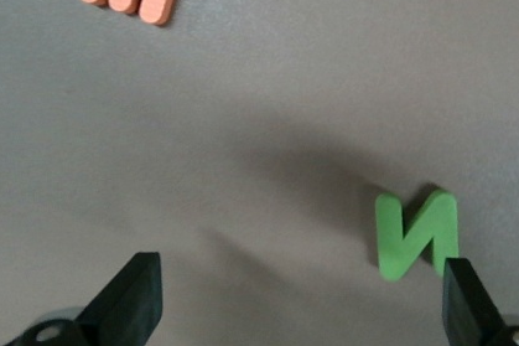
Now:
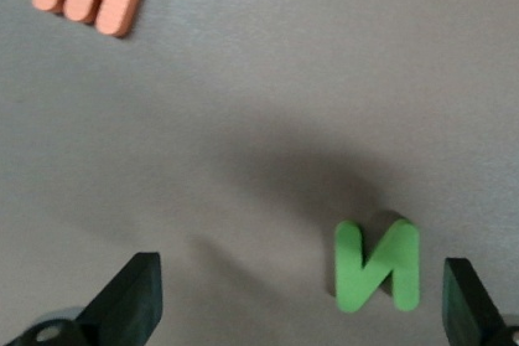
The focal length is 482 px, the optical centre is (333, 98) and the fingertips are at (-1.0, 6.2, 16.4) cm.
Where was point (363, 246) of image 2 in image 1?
[403, 216]
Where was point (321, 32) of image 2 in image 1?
[353, 13]
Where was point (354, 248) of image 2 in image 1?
[395, 218]
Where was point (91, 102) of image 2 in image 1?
[136, 89]
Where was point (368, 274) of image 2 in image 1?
[409, 244]
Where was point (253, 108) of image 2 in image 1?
[290, 88]
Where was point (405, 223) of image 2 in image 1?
[443, 193]
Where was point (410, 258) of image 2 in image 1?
[449, 226]
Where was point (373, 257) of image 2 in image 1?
[413, 227]
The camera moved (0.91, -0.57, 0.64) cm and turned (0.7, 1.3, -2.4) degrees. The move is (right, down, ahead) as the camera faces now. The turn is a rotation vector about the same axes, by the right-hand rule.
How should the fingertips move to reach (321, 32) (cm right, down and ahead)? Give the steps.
Same point in image 1: (353, 13)
Lens distortion: small
With the camera's turn undone = (353, 13) rotated by (-0.7, -1.3, 2.4) degrees = (345, 20)
Disparity in x = 345 − 321 = 24 px
Pixels from centre = 345 − 333 = 12 px
Depth = (focal length × move right − pixels from centre × move ahead) / disparity = (482 × 0.91 − 12 × 0.64) / 24 = (438.62 − 7.68) / 24 = 430.94 / 24 = 18.0 cm
Right of the camera = (x − centre x) × depth / focal length = (321 − 333) × 18.0 / 482 = -0.4 cm
Down from the camera = (y − centre y) × depth / focal length = (32 − 98) × 18.0 / 482 = -2.5 cm
Offset = (right, down, depth) − fingertips = (-0.4, -2.5, 18.0) − (-1.0, 6.2, 16.4) = (0.6, -8.7, 1.6) cm
Between the fingers? no
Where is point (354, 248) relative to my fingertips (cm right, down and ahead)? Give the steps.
Same point in image 1: (395, 218)
Lens distortion: small
With the camera's turn undone = (395, 218) rotated by (-0.7, -1.3, 2.4) degrees = (379, 226)
Disparity in x = 379 − 354 = 25 px
Pixels from centre = 379 − 333 = 46 px
Depth = (focal length × move right − pixels from centre × move ahead) / disparity = (482 × 0.91 − 46 × 0.64) / 25 = (438.62 − 29.44) / 25 = 409.18 / 25 = 16.4 cm
Right of the camera = (x − centre x) × depth / focal length = (354 − 333) × 16.4 / 482 = 0.7 cm
Down from the camera = (y − centre y) × depth / focal length = (248 − 98) × 16.4 / 482 = 5.1 cm
Offset = (right, down, depth) − fingertips = (0.7, 5.1, 16.4) − (-1.0, 6.2, 16.4) = (1.7, -1.1, 0.0) cm
Between the fingers? maybe
